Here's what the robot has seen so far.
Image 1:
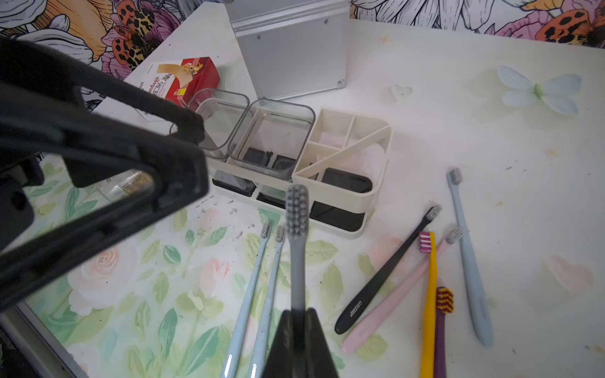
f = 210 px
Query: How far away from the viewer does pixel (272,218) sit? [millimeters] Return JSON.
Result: {"estimate_mm": 296}
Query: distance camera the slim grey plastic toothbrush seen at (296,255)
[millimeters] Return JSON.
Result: {"estimate_mm": 89}
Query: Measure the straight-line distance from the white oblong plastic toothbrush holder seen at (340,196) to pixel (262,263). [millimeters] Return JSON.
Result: {"estimate_mm": 147}
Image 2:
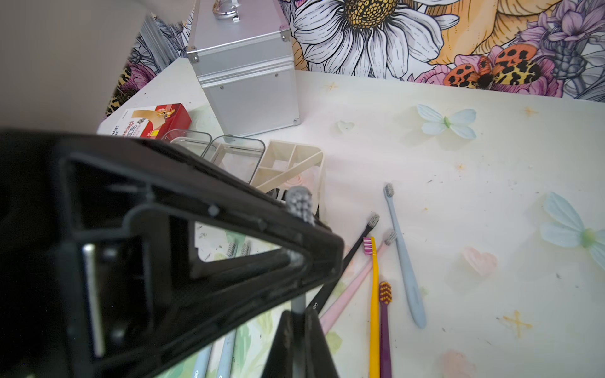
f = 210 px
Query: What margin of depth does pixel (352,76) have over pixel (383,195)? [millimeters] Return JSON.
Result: {"estimate_mm": 181}
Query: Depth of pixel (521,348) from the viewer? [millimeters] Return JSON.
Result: {"estimate_mm": 225}
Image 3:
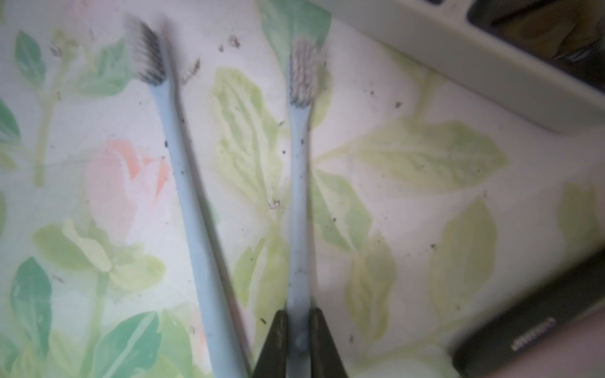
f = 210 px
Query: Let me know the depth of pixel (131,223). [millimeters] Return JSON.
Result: {"estimate_mm": 99}
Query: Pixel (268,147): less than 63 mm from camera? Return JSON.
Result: {"estimate": false}
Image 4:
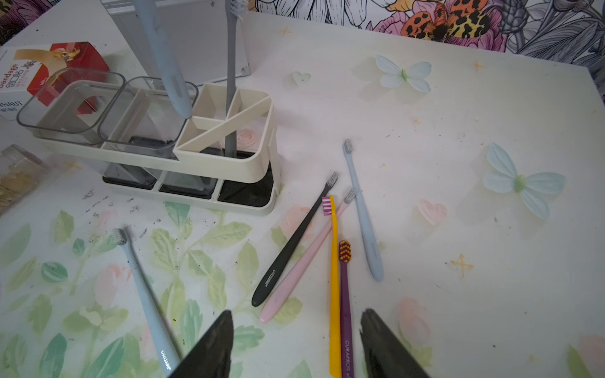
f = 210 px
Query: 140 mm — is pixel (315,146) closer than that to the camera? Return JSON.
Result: {"estimate": false}
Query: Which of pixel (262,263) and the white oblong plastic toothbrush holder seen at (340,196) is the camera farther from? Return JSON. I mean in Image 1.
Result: {"estimate": "pixel (262,263)"}
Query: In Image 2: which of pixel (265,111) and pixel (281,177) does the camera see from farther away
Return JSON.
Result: {"estimate": "pixel (265,111)"}
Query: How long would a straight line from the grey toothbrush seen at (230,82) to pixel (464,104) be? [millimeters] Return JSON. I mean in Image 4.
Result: {"estimate_mm": 391}
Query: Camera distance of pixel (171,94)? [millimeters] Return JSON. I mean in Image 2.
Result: {"estimate_mm": 566}
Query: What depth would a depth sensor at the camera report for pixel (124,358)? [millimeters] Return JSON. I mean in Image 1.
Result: {"estimate_mm": 252}
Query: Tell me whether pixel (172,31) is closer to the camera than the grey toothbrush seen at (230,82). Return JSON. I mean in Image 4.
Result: {"estimate": false}
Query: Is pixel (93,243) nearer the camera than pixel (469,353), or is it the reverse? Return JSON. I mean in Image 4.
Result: {"estimate": "pixel (469,353)"}
